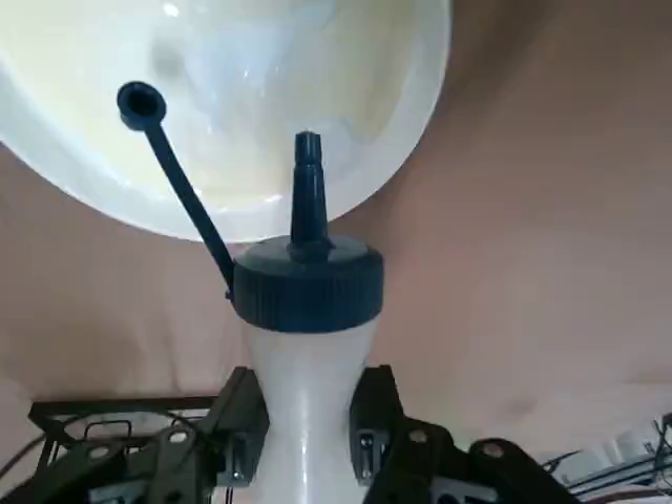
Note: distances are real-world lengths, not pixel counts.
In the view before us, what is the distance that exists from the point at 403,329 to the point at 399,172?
0.596 ft

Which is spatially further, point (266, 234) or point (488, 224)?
point (488, 224)

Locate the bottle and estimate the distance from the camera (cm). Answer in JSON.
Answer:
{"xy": [305, 411], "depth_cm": 11.4}

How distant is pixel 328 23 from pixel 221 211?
0.109 metres

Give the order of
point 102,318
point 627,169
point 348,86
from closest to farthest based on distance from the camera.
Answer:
point 348,86, point 627,169, point 102,318

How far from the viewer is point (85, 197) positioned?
7.52 inches

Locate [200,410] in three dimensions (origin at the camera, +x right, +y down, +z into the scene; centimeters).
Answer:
(-15.2, 16.8, 44.2)

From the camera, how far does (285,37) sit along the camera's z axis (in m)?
0.164

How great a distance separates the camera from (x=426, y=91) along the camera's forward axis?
0.171 meters

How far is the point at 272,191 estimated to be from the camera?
0.219 m

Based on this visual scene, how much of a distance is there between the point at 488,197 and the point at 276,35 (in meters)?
0.156

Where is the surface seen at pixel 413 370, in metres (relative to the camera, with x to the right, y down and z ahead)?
(0.081, 0.124, 0.443)

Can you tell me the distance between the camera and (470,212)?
26.0 cm

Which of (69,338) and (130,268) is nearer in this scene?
(130,268)

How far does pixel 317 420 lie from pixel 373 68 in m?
0.142

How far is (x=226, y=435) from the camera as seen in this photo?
4.31 inches

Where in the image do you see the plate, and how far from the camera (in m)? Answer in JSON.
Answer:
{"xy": [347, 126], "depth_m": 0.195}

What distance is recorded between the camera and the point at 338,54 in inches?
6.68

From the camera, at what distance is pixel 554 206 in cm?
26.3
